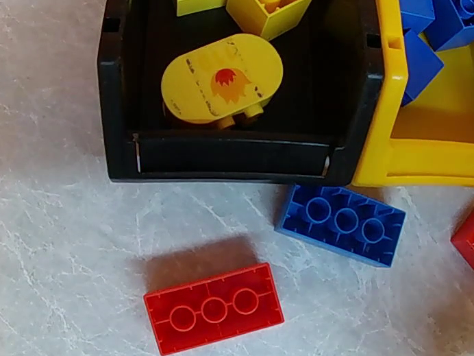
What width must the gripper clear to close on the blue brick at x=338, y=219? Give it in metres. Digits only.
0.03

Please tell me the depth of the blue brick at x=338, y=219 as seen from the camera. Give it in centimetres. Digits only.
24

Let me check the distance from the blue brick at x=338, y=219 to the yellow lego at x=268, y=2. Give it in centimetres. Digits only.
12

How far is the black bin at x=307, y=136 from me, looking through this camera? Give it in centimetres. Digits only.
22

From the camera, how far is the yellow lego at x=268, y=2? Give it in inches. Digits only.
9

